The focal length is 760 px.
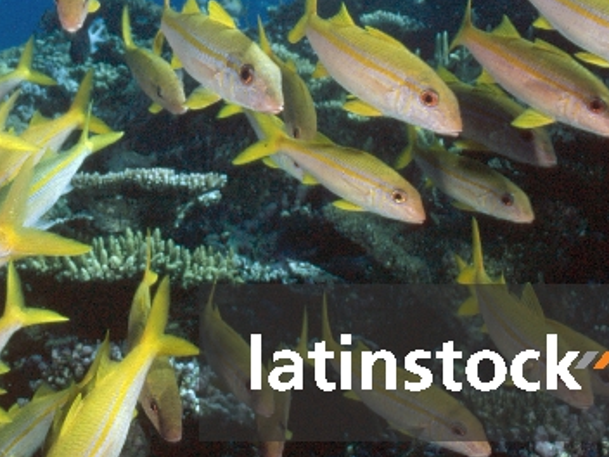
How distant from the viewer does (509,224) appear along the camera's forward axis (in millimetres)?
5396

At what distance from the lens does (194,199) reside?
5923 millimetres

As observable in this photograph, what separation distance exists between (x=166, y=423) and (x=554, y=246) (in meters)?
3.08

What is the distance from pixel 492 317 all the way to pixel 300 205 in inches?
113

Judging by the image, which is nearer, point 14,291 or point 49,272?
point 14,291

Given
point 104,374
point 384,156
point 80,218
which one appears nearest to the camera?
point 104,374

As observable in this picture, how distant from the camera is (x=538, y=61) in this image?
3.65 metres

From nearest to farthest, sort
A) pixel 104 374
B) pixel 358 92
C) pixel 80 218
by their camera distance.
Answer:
pixel 104 374
pixel 358 92
pixel 80 218

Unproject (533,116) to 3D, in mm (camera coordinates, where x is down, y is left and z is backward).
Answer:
(-511, -979, -3725)

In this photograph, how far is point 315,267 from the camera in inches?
219

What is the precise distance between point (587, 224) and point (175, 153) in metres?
3.60

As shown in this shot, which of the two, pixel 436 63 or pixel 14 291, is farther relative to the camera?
pixel 436 63

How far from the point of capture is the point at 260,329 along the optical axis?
5079 mm

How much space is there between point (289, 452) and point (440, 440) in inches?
46.9

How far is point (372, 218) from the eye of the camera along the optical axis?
5.47 meters

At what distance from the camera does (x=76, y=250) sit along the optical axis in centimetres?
252

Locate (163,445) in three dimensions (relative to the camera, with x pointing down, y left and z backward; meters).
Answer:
(1.28, 0.84, -4.50)

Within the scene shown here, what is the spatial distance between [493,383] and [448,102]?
1.67 m

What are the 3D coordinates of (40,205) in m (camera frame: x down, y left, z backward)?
(-0.10, 1.18, -3.26)

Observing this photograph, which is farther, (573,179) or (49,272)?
(573,179)

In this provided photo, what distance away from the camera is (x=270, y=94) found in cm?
359

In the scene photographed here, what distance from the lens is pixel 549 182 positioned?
555 cm

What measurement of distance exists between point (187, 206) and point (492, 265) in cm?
226
